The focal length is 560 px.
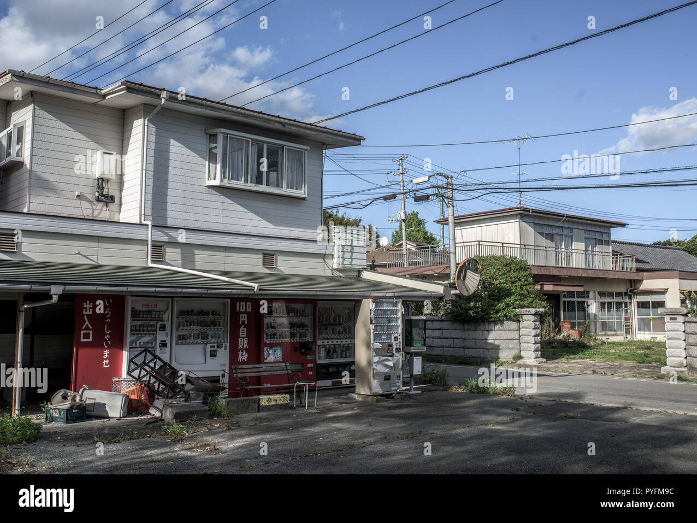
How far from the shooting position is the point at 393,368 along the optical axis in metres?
13.5

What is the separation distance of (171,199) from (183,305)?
3.03 meters

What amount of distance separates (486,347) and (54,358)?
1557 centimetres

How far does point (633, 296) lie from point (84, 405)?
33338 mm

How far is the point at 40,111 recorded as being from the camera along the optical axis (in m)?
13.4

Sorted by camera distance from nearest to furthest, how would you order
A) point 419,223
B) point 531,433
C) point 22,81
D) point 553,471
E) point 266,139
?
point 553,471, point 531,433, point 22,81, point 266,139, point 419,223

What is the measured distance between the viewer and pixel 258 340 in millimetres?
13695

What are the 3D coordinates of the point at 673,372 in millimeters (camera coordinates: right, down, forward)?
(10085, 3438, 17555)

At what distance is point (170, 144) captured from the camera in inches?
564

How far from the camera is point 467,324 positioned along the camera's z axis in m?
23.1

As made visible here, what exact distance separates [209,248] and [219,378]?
127 inches

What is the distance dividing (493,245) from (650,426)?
20.7 meters

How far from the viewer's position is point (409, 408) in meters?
12.4

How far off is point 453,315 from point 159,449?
1663 centimetres

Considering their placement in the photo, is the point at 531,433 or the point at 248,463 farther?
the point at 531,433

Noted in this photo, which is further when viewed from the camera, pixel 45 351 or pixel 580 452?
pixel 45 351

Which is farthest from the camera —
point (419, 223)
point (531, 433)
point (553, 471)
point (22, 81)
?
point (419, 223)

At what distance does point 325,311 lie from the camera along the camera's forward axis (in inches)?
598

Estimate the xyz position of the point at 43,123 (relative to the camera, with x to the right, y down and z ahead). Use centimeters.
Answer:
(-727, -330, 1345)

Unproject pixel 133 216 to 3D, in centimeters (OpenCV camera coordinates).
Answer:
(-531, -112, 1389)

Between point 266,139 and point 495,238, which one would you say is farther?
point 495,238

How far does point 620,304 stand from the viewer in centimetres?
3447

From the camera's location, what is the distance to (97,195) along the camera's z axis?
45.9 feet
